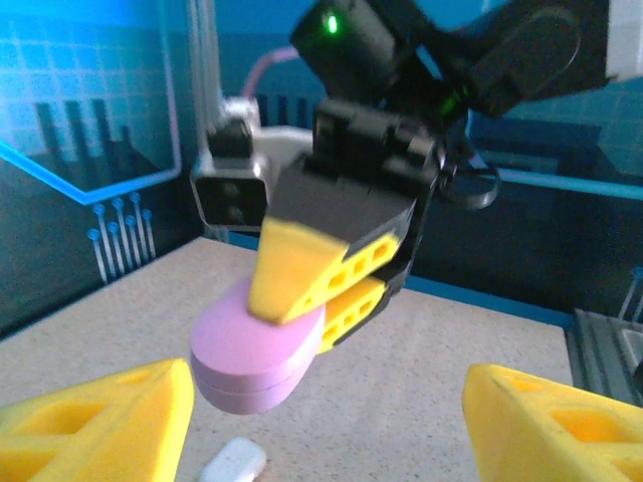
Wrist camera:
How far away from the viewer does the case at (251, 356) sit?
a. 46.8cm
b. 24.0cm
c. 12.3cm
c. 12.3cm
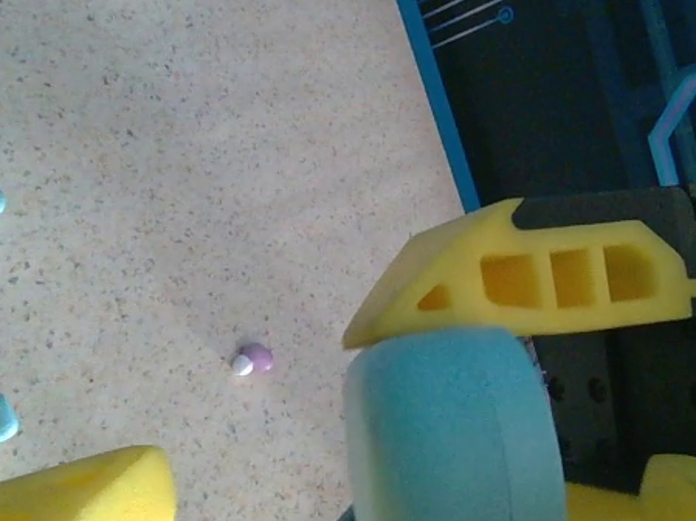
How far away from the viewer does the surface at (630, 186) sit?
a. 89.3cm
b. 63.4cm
b. 63.4cm
